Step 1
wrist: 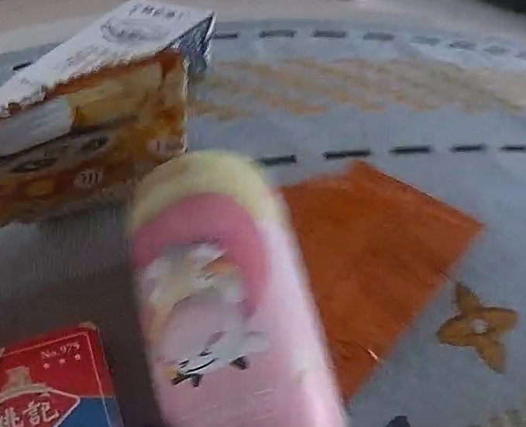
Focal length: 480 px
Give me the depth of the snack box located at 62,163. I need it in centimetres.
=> Its depth is about 14.5 cm.
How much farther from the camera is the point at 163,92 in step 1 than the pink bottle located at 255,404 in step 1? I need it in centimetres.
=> Roughly 2.8 cm farther from the camera.
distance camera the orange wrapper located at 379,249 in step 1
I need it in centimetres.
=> It's about 19.5 cm away.
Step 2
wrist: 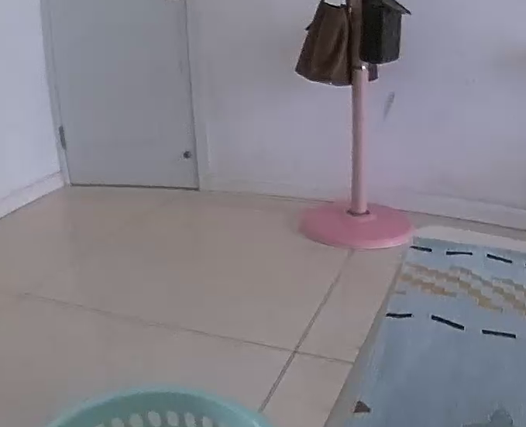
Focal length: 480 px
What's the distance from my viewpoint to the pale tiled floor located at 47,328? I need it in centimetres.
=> Approximately 106.5 cm.
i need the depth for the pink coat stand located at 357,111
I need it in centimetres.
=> The camera is 142.1 cm from the pink coat stand located at 357,111.
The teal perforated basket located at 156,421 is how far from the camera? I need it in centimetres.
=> 47.1 cm or so.
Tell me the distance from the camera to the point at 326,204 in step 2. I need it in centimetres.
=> The point at 326,204 in step 2 sits about 173.8 cm away.
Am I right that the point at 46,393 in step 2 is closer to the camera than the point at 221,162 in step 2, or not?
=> Yes.
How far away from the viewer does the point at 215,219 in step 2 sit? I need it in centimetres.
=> Roughly 167.5 cm.
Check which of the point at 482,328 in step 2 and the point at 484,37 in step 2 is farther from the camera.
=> The point at 484,37 in step 2, by depth.
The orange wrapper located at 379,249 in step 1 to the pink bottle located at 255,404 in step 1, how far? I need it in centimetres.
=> It's about 10.7 cm.
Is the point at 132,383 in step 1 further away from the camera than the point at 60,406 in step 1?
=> Yes.
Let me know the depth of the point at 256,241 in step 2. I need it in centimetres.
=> About 147.8 cm from the camera.
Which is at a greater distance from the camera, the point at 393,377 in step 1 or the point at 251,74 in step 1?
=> That would be the point at 251,74 in step 1.
